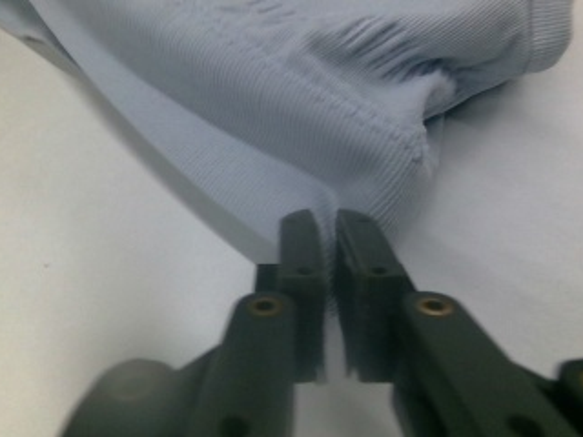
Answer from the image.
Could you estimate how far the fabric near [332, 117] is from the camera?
The depth is 0.096m.
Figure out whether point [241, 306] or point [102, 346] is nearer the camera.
Closer: point [241, 306]
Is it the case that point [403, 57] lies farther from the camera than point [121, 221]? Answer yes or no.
no
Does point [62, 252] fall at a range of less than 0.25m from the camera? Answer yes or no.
yes
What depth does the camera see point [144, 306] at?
0.131m, roughly.
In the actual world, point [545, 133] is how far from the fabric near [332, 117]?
Around 0.100m, point to point.
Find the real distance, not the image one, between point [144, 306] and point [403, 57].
Just about 0.110m.
